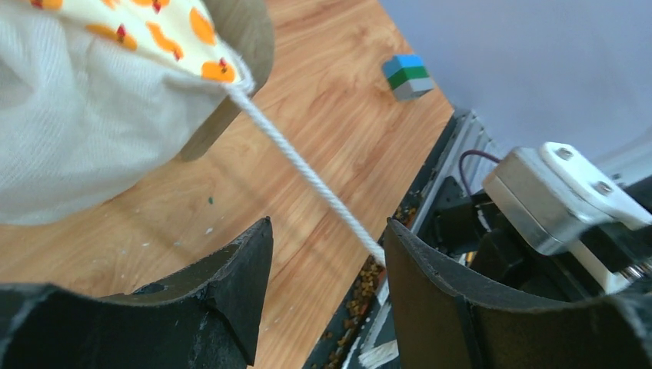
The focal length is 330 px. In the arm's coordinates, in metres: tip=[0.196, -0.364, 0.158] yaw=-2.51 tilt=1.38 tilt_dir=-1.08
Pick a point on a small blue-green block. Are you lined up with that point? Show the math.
Small blue-green block: at (401, 61)
Going straight down, the gripper lands at: (215, 275)
Error right in the image ≈ 0.207 m
Error up in the image ≈ 0.323 m
Image right, in the arm's axes = (cos(yaw), sin(yaw)) = (cos(-2.51), sin(-2.51)) = (-0.807, -0.590)
Image up, in the arm's axes = (-sin(yaw), cos(yaw)) = (0.590, -0.807)
Move = error right × image right + error up × image up = 0.207 × (-0.807, -0.590) + 0.323 × (0.590, -0.807) = (0.024, -0.383) m
Goal = tip + move = (0.196, -0.364) + (0.024, -0.383) = (0.220, -0.747) m
Length of the move = √(0.024² + (-0.383)²) = 0.384 m
Lined up (within 0.02 m)? 0.384 ≥ 0.02, so no
